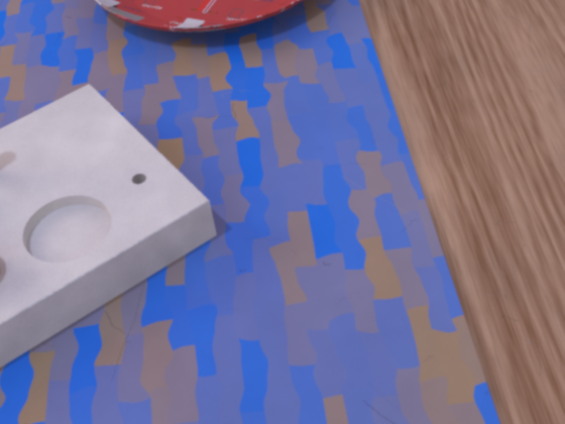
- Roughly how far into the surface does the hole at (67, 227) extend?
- about 6mm
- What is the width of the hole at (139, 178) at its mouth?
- about 7mm
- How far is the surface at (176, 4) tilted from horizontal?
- about 0°
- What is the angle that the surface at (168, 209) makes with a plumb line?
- about 90°
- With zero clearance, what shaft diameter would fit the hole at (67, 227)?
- about 40mm
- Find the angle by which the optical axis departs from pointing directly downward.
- about 43°
